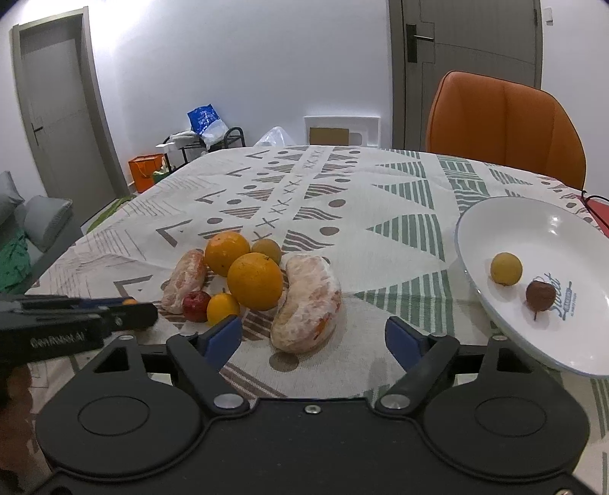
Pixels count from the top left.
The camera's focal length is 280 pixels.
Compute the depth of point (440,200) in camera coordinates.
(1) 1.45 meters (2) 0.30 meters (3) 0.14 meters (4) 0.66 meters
(2)

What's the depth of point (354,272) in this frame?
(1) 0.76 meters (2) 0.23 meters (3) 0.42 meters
(2)

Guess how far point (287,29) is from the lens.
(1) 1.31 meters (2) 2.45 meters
(1)

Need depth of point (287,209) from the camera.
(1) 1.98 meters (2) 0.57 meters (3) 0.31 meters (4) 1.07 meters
(3)

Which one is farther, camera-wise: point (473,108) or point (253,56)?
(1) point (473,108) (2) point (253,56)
(2)

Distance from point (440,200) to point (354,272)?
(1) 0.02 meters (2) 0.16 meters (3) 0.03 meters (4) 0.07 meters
(2)

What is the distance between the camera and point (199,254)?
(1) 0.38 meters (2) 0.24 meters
(2)

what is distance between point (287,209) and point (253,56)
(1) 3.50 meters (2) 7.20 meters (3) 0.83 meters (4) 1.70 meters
(4)

